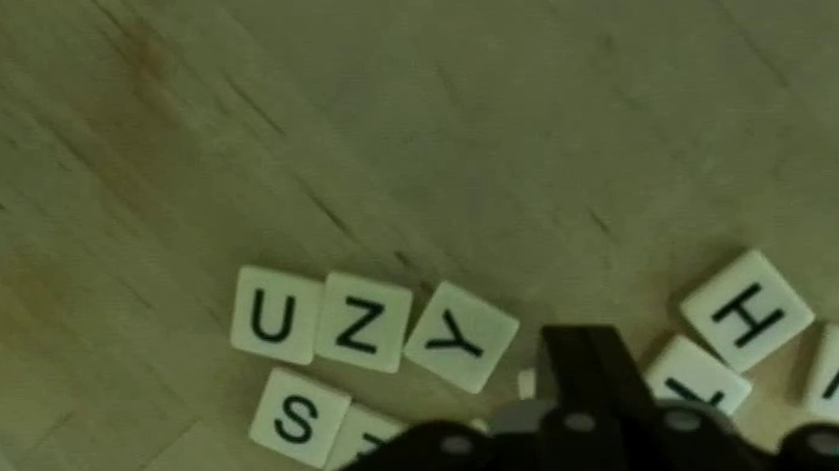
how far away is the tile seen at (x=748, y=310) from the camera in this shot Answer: 174 millimetres
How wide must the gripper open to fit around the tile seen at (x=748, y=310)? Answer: 19 millimetres
